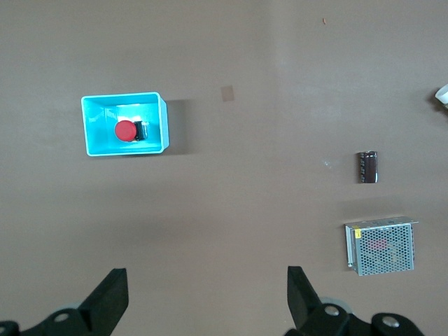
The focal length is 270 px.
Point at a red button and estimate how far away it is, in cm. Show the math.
Position in the image: (124, 129)
Edge pixels: (115, 130), (136, 130)
Apparent size = 136 - 115 = 21 px
Actual size: about 3.7 cm
Distance = focal length * actual size / apparent size = 270 * 3.7 / 21 = 47.6 cm
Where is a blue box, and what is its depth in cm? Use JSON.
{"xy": [103, 111], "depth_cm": 54.3}
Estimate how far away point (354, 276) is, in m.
0.578
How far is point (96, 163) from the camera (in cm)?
56.9
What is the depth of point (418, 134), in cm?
53.5
